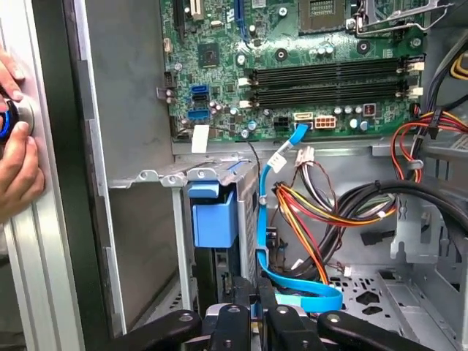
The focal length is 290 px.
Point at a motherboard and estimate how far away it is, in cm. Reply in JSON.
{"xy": [257, 67], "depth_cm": 28.5}
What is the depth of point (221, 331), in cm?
9.6
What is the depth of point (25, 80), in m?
0.358
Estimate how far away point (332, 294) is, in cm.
19.7
